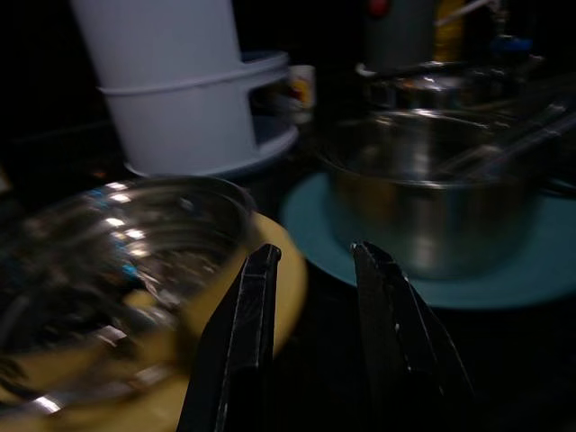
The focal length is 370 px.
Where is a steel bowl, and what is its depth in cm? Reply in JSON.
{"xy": [409, 139], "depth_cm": 30.6}
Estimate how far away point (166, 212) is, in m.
0.288
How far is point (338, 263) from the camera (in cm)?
23.5
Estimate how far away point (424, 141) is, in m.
0.300
